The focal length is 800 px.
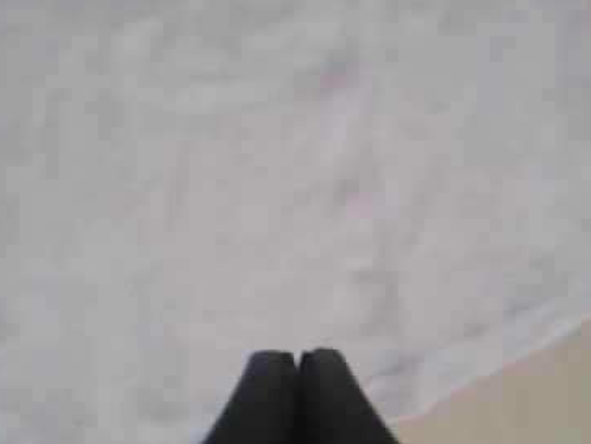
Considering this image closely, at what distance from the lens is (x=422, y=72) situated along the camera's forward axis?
311 mm

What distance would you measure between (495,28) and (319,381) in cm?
25.5

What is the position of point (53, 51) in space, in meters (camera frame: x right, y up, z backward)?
(-0.074, 0.052, -0.245)

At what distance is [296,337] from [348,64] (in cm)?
10.3

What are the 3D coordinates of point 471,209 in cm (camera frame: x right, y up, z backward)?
(7.2, 0.5, -33.0)

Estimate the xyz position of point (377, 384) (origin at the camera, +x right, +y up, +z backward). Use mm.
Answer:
(32, -64, -320)

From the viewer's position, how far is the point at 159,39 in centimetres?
26.0

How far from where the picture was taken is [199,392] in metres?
0.284

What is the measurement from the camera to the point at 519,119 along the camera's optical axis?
33.7 cm

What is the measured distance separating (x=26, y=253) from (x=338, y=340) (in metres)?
0.121

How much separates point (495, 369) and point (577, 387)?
51mm

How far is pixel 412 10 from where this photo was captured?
30.5cm

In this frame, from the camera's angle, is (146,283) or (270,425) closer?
(270,425)

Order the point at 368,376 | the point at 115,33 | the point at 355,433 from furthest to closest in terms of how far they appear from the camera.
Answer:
the point at 368,376, the point at 115,33, the point at 355,433

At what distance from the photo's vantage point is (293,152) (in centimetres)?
28.8

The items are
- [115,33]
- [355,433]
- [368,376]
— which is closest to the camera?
[355,433]

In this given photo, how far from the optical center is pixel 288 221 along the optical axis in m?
0.291

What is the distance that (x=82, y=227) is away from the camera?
0.843 ft

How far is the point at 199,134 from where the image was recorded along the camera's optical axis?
271 millimetres

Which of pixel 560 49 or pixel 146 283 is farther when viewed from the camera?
pixel 560 49

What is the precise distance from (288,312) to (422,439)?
0.086 meters

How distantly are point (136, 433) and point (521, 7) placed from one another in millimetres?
224

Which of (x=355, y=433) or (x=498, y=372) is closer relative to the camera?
(x=355, y=433)
